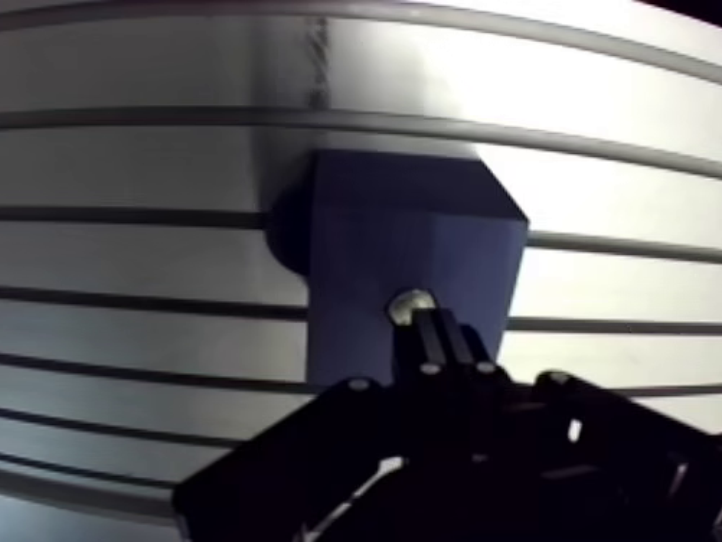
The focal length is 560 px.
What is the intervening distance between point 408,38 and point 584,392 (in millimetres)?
160

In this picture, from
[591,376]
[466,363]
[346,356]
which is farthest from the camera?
[591,376]

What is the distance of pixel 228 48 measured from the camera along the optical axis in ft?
0.706

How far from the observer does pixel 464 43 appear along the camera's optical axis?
0.218 metres

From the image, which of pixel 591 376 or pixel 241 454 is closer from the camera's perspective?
pixel 241 454

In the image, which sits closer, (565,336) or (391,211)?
(391,211)

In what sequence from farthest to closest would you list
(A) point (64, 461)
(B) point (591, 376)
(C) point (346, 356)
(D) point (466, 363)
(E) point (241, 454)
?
(A) point (64, 461)
(B) point (591, 376)
(C) point (346, 356)
(D) point (466, 363)
(E) point (241, 454)

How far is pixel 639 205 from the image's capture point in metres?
0.255

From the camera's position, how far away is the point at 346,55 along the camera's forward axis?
0.719 ft

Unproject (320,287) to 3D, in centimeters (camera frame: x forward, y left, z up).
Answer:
(19.1, 1.4, -0.6)

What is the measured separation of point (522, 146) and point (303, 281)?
12.4 cm

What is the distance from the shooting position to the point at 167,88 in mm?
222

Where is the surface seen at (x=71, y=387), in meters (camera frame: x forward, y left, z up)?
(0.301, 0.177, -0.071)

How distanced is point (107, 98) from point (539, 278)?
0.227 meters

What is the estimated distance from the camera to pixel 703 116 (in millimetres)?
233

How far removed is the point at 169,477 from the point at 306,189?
8.91 inches

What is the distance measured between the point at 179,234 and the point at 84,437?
174 mm

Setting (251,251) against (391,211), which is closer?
(391,211)

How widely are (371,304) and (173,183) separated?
0.115m

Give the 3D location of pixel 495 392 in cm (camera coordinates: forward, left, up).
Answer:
(12.6, -3.2, -2.9)

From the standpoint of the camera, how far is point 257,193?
0.247 meters

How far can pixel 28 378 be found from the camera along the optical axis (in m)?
0.298

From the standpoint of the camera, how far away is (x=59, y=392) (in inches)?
11.96
